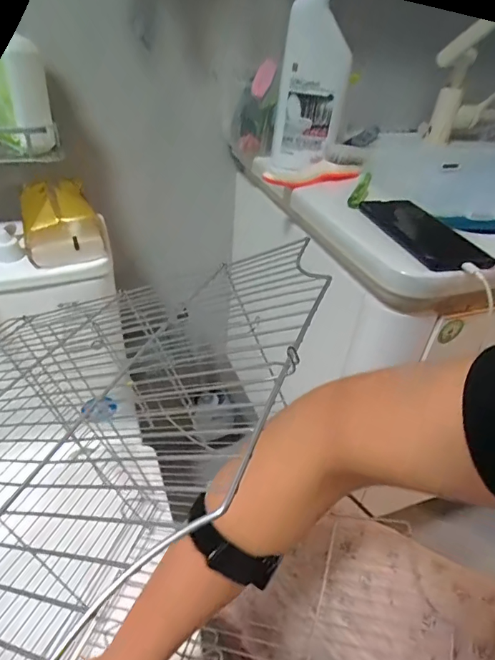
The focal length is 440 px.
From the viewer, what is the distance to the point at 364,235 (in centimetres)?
48.7

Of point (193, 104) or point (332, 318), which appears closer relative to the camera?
point (332, 318)

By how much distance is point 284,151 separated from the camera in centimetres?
63.3

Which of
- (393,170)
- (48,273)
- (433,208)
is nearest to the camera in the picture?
(48,273)

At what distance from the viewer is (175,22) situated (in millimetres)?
697

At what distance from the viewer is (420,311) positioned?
48.3cm

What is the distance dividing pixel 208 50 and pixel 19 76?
290mm

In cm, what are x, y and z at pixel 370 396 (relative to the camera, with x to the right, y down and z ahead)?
(7.7, 4.1, 27.2)

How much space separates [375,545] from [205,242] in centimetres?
69.8

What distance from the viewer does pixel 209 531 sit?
299 millimetres

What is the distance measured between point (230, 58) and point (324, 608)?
721 millimetres

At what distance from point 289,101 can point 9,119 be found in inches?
14.35

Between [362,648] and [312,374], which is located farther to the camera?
[312,374]

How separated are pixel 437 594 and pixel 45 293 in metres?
0.566

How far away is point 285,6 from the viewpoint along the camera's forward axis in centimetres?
52.5

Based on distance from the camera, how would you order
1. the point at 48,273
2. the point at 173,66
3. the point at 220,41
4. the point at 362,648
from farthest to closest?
the point at 173,66
the point at 220,41
the point at 48,273
the point at 362,648

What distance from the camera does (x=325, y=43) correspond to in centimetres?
60.2

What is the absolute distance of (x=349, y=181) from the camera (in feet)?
2.073

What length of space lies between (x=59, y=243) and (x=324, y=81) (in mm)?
462

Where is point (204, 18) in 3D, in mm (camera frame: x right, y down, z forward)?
(-63, -458, 643)

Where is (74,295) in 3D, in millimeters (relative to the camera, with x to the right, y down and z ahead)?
(-231, -46, 581)

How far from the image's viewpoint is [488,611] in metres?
0.421

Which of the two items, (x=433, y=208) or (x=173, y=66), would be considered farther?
(x=433, y=208)
